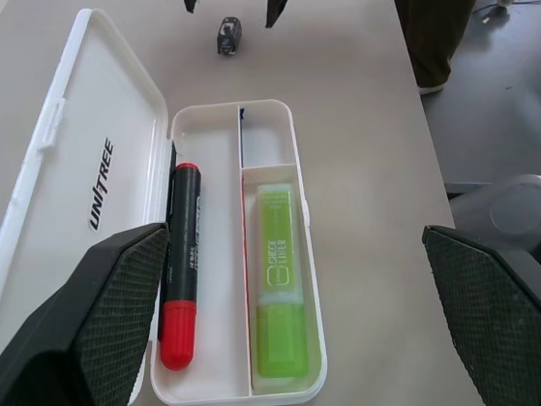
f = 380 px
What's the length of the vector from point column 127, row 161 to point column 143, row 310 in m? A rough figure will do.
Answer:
0.15 meters
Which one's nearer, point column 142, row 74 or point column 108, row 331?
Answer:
point column 108, row 331
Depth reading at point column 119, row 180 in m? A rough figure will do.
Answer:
0.20 meters
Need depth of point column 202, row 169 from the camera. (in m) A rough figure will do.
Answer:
0.26 meters
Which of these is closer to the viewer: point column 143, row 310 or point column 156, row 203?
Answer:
point column 143, row 310
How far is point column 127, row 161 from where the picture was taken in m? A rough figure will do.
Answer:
0.21 meters
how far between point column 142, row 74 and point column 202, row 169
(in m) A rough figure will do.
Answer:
0.07 meters
